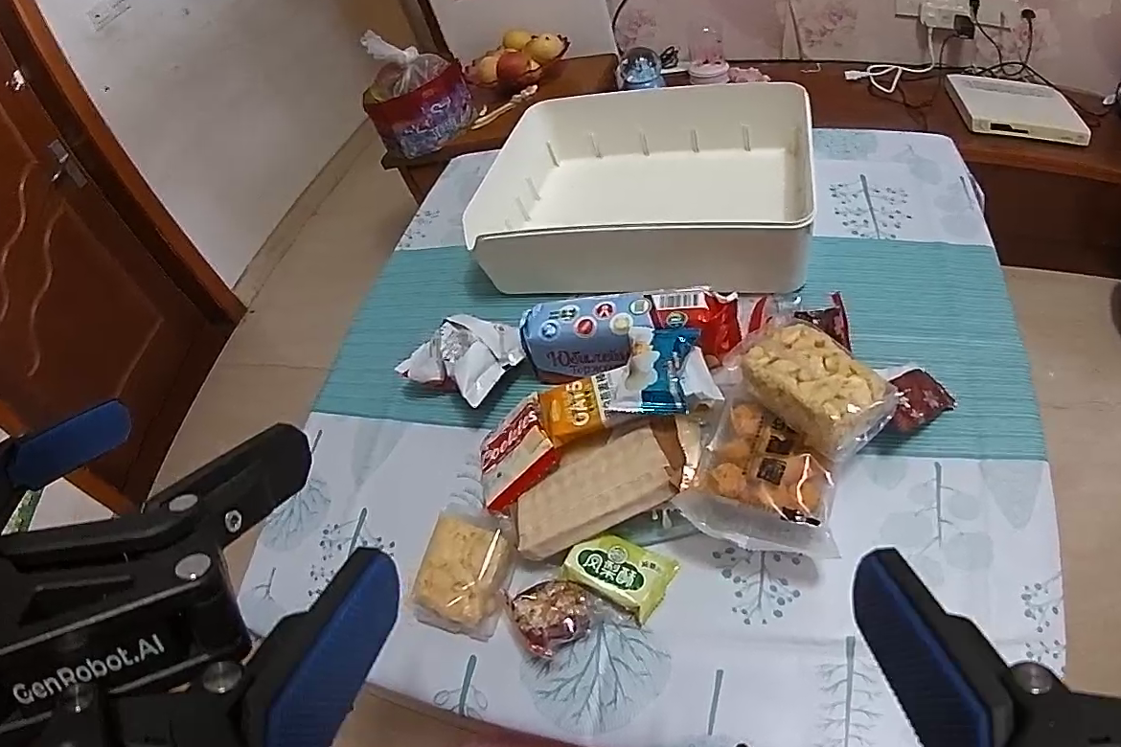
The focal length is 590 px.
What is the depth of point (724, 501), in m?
0.346
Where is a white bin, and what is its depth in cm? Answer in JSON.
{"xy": [621, 192], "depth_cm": 62.3}
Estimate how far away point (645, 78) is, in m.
1.245
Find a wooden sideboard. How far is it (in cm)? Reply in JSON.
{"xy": [1063, 209], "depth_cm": 105.5}
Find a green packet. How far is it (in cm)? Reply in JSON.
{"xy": [631, 576], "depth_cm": 36.2}
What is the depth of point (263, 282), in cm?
194.0
